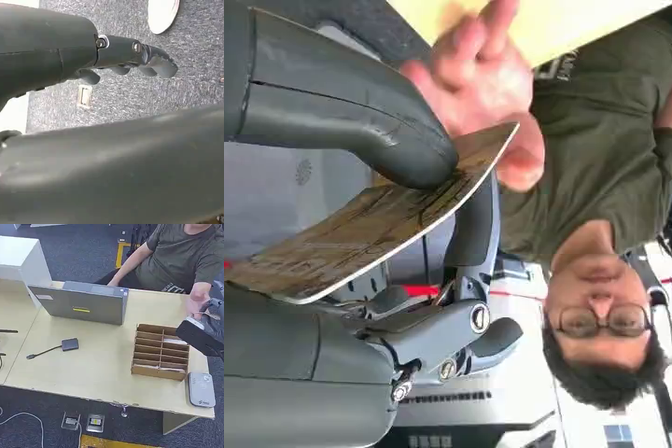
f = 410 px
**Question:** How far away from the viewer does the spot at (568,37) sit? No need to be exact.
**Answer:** 0.57 m from the camera.

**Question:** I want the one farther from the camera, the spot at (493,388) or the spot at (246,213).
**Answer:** The spot at (493,388), by depth.

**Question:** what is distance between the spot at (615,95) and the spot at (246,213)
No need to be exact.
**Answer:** Straight line: 2.69 m.

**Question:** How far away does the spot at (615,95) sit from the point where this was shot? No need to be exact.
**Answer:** Around 0.74 m.

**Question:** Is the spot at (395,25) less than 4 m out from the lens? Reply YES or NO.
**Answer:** YES

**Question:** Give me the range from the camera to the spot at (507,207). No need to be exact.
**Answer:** The camera is 0.68 m from the spot at (507,207).

